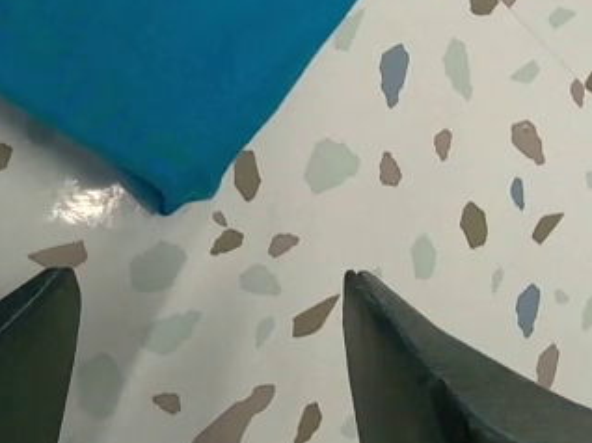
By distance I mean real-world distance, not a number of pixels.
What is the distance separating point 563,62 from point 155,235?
17.2cm

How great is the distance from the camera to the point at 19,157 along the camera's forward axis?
16.3 centimetres

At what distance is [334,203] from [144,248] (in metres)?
0.06

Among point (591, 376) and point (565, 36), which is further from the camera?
point (591, 376)

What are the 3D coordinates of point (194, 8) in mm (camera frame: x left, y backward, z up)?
(26, -179, 54)

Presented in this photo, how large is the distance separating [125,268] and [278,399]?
61mm

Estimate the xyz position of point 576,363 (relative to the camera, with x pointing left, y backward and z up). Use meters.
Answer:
(-0.106, -0.287, -0.053)

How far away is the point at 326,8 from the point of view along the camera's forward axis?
20.0 centimetres

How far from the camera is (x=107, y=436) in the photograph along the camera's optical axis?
7.15 inches

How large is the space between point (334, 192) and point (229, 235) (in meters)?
0.04

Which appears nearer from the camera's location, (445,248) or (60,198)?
(60,198)

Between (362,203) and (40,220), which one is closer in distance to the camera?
(40,220)

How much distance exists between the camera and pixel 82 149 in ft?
0.56

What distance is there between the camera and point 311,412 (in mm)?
217

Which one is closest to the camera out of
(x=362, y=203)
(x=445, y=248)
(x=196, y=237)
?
(x=196, y=237)

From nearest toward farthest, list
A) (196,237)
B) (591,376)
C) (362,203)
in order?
(196,237)
(362,203)
(591,376)

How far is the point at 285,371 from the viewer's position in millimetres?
210

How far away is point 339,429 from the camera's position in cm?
22.3

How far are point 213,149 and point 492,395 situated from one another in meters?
0.11

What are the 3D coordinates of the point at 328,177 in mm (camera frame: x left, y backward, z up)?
(-9, -214, 13)

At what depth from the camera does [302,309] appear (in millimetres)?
212

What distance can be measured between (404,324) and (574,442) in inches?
1.71

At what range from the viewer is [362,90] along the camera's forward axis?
218mm
